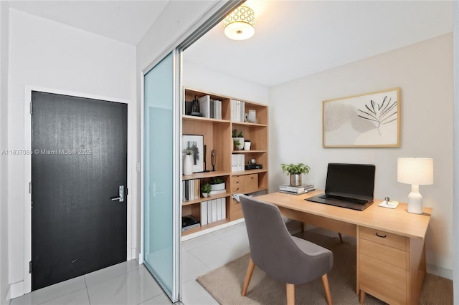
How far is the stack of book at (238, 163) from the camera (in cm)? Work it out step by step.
Endpoints: (237, 153), (237, 171)
True span ~ 29.0 cm
Span in pixels = 171 - 153 = 18 px
Focal length ~ 210 px
Depth = focal length * true span / span in pixels = 210 * 29.0 / 18 = 338.3 cm
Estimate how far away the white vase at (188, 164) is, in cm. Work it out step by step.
Endpoints: (188, 154), (187, 175)
True span ~ 29.8 cm
Span in pixels = sqrt((188 - 187)**2 + (175 - 154)**2) = 21 px
Depth = focal length * true span / span in pixels = 210 * 29.8 / 21 = 298.0 cm
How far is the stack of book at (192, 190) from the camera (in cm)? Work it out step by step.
Endpoints: (191, 179), (191, 200)
True span ~ 29.3 cm
Span in pixels = 200 - 179 = 21 px
Depth = focal length * true span / span in pixels = 210 * 29.3 / 21 = 293.0 cm
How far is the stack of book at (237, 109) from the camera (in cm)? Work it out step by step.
Endpoints: (237, 100), (237, 121)
True span ~ 34.8 cm
Span in pixels = 121 - 100 = 21 px
Depth = focal length * true span / span in pixels = 210 * 34.8 / 21 = 348.0 cm
